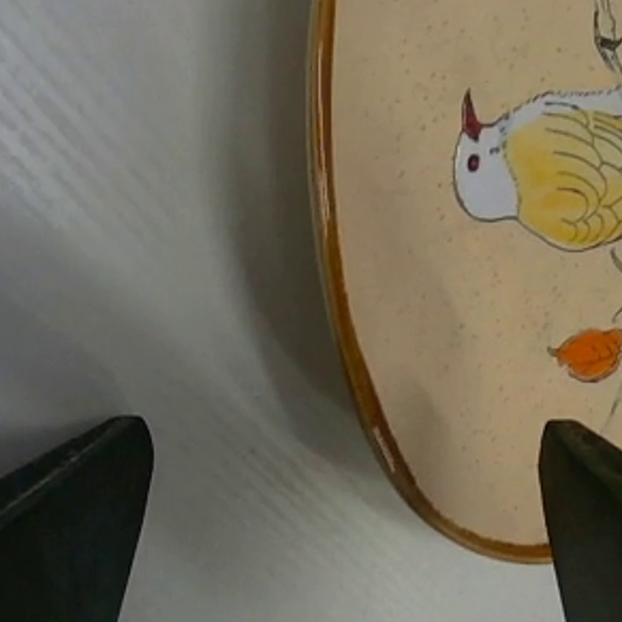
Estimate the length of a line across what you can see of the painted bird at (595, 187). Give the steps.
Actual span ≈ 3.7 cm
Edges: (591, 91), (598, 247)
Apparent span = √((598 - 591)² + (247 - 91)²) = 156 px
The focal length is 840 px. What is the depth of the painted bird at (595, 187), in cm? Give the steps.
Depth = focal length × actual span / apparent span = 840 × 3.7 / 156 = 19.9 cm
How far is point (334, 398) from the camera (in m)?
0.174
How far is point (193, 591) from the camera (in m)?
0.162
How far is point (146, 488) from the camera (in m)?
0.152
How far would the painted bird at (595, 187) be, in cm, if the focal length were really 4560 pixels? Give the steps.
Depth = focal length × actual span / apparent span = 4560 × 3.7 / 156 = 108.2 cm
